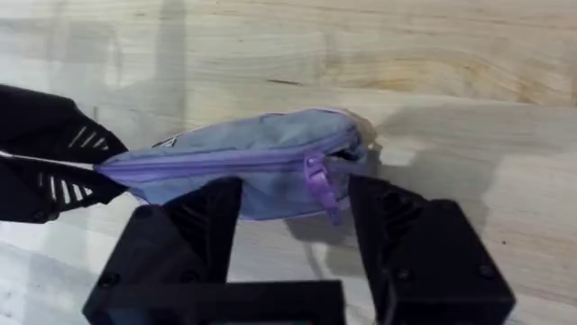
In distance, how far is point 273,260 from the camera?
11.91 inches

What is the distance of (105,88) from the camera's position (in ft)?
1.175

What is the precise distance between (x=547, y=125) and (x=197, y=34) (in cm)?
30.4

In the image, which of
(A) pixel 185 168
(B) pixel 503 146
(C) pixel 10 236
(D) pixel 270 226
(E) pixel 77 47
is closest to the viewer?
(A) pixel 185 168

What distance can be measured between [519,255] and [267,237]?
201 mm

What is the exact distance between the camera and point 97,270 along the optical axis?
0.367 meters

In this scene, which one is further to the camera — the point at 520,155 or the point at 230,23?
the point at 230,23

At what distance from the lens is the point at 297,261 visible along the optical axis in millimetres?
296

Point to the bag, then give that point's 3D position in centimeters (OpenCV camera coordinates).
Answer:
[242,154], at (-3.2, -0.2, 21.3)

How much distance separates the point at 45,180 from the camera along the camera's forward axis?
0.745 ft

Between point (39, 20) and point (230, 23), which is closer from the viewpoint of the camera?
point (230, 23)

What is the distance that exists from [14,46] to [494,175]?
1.744ft

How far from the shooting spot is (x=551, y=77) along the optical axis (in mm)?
235

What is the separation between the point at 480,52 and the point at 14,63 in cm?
50.3

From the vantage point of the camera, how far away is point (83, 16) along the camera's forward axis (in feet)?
1.201

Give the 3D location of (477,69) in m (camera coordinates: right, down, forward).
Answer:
(0.140, -0.066, 0.249)

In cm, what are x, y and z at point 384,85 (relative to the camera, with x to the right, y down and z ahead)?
(7.5, -5.9, 27.0)

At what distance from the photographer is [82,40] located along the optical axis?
0.367 metres
